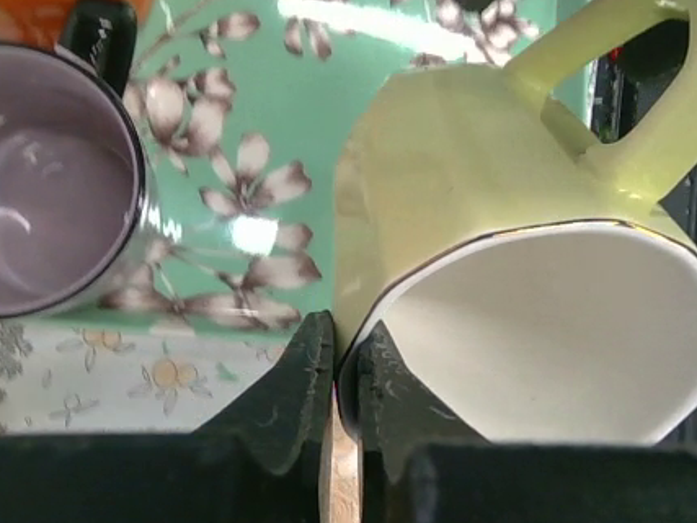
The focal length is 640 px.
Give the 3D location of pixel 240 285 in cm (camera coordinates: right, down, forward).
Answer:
(-5.0, 1.1, 29.7)

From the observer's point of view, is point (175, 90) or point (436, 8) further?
point (436, 8)

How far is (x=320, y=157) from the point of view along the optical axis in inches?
12.11

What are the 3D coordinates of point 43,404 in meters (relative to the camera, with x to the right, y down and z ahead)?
(-0.135, 0.063, 0.282)

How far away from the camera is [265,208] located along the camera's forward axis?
0.988 feet

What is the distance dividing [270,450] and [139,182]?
0.154 meters

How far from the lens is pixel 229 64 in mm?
302

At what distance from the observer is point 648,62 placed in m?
0.165

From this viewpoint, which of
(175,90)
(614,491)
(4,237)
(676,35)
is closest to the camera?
(614,491)

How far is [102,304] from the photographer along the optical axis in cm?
28.2

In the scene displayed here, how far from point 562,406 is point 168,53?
23.6 cm

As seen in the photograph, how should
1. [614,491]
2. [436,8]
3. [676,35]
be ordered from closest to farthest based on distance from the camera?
[614,491]
[676,35]
[436,8]

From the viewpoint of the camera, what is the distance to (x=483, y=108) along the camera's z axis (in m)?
0.146

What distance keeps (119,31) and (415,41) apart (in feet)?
0.496

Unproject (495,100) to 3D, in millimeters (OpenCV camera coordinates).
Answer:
(34, -38, 148)

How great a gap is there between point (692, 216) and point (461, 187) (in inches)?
11.17

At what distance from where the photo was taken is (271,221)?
30.2 centimetres

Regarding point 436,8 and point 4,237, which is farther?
point 436,8

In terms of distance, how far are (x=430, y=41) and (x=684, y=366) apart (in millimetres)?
229

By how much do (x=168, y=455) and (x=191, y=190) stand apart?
0.273 metres

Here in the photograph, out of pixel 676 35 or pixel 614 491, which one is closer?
pixel 614 491

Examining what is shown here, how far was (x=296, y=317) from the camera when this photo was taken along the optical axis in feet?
0.988

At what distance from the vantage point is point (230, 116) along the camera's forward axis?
30.1 cm
